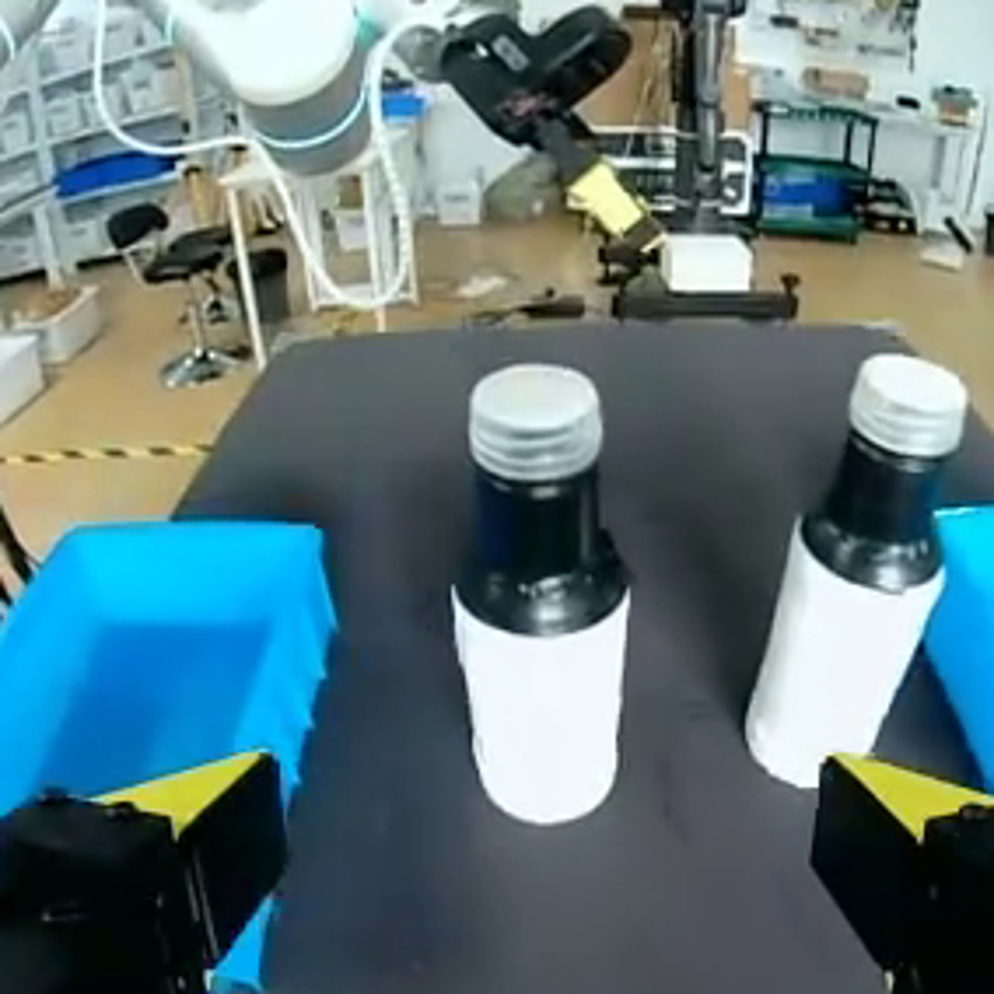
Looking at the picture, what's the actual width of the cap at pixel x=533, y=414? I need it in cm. ~3.8 centimeters
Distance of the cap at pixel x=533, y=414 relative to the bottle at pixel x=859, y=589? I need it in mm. ~135 millimeters
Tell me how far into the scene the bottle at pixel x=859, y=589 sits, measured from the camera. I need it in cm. ~25.6 centimeters
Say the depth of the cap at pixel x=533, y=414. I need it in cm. ~21.3 centimeters
